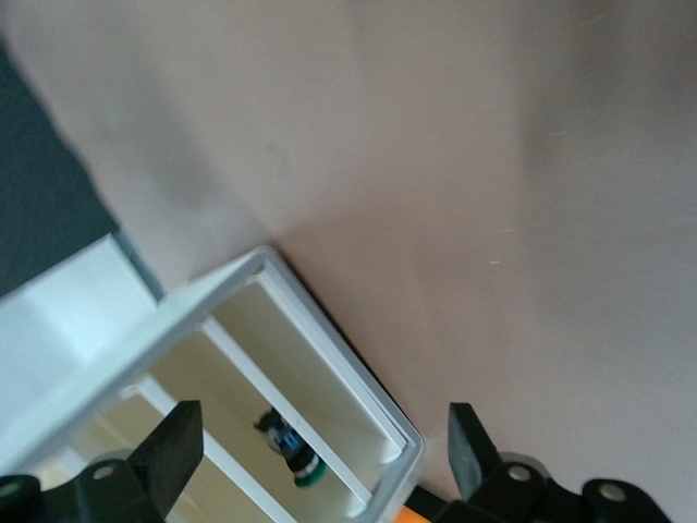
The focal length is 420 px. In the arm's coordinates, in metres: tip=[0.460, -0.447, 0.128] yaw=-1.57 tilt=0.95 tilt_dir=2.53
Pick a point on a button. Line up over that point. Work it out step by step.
Button: at (294, 452)
Going straight down, the gripper lands at: (482, 236)
Error right in the image ≈ -0.088 m
Error up in the image ≈ -0.254 m
Image right, in the arm's axes = (cos(yaw), sin(yaw)) = (cos(-1.57), sin(-1.57)) = (0.001, -1.000)
Image up, in the arm's axes = (-sin(yaw), cos(yaw)) = (1.000, 0.001)
Move = error right × image right + error up × image up = -0.088 × (0.001, -1.000) + (-0.254) × (1.000, 0.001) = (-0.254, 0.088) m
New position = tip + move = (0.460, -0.447) + (-0.254, 0.088) = (0.206, -0.359) m
Length of the move = √((-0.254)² + 0.088²) = 0.269 m
Lined up before moving (within 0.02 m)? 0.269 ≥ 0.02, so no
